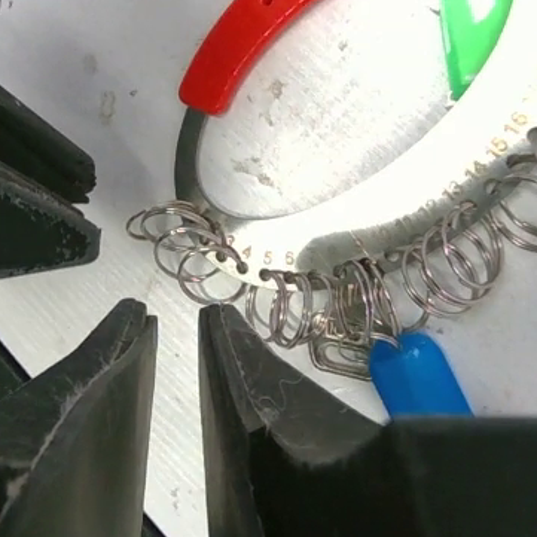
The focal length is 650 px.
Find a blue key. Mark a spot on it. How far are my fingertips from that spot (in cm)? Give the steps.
Where the fingertips would meet: pixel (174, 312), depth ≈ 14.9 cm
Blue key: pixel (412, 375), depth ≈ 18.0 cm
Ahead = object depth − fingertip depth = 18.0 − 14.9 = 3.1 cm
Right of the fingertips ≈ 6.6 cm
Down from the fingertips ≈ 2.2 cm
Total distance = √(ahead² + right² + down²) = √(3.1² + 6.6² + 2.2²) = 7.6 cm
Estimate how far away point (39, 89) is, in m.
0.24
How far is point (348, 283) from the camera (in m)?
0.19
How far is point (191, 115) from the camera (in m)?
0.21
